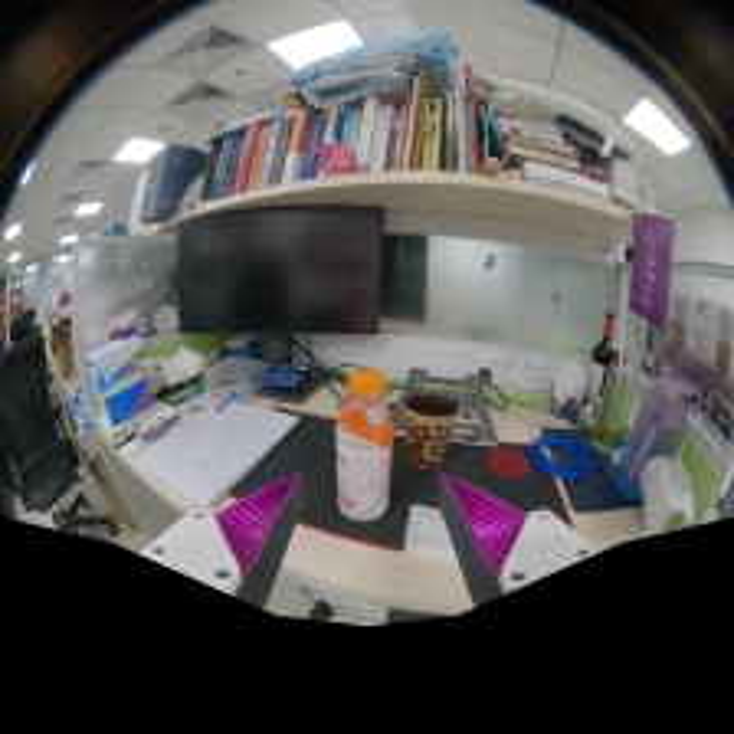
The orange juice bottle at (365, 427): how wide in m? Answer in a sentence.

I'd say 0.056 m.

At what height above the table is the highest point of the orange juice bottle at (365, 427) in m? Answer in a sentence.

It reaches 0.189 m.

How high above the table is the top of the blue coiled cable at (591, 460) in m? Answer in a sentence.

Its top is 0.017 m up.

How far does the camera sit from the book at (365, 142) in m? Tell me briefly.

Approximately 0.453 m.

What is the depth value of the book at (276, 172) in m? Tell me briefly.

Approximately 0.527 m.

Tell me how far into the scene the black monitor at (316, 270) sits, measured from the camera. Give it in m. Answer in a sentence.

Its depth is about 0.648 m.

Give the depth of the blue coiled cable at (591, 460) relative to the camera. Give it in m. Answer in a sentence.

Its depth is about 0.401 m.

